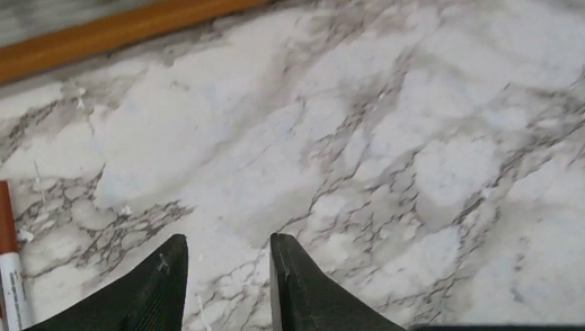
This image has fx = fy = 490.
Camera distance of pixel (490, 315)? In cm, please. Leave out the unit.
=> 29.0
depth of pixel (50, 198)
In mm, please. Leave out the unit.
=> 264
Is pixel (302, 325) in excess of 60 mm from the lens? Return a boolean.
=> True
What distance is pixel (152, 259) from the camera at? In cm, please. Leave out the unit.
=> 11.6
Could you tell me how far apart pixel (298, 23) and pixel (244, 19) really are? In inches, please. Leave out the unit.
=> 1.5
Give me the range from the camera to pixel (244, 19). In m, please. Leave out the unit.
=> 0.342
